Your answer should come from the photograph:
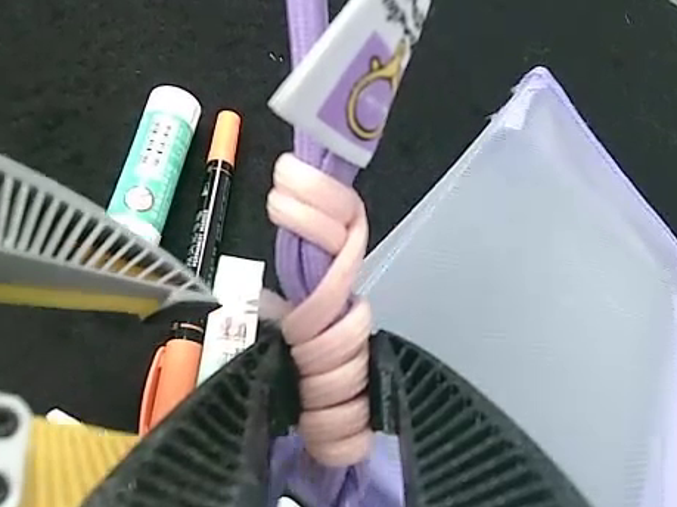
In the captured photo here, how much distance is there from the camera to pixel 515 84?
1.127 ft

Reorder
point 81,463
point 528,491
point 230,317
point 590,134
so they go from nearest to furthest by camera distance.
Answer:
point 528,491 < point 81,463 < point 230,317 < point 590,134

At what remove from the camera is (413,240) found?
0.919ft

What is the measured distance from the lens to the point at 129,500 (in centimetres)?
8.4

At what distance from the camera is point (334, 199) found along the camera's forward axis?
4.49 inches

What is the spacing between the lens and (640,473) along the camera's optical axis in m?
0.25

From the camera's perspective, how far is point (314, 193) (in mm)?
113

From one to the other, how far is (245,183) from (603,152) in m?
0.18

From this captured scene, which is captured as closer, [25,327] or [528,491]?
[528,491]

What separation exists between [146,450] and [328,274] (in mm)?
41

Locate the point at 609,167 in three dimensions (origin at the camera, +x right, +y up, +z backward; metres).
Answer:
(0.133, 0.042, -0.322)

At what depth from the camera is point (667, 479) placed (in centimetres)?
24.6

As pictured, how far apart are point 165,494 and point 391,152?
0.24 m

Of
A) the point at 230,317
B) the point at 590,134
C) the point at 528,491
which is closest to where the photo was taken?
the point at 528,491

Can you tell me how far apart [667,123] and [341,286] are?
0.30m

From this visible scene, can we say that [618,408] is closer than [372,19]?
No

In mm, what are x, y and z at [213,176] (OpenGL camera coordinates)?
(-47, 29, -258)

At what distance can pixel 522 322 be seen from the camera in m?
0.27

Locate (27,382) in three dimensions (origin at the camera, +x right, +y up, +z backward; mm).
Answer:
(-100, -42, -222)

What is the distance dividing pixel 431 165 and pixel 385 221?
0.04m

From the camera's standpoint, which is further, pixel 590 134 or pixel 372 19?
pixel 590 134

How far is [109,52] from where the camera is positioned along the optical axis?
30.4 centimetres

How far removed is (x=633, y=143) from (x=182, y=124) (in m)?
0.22
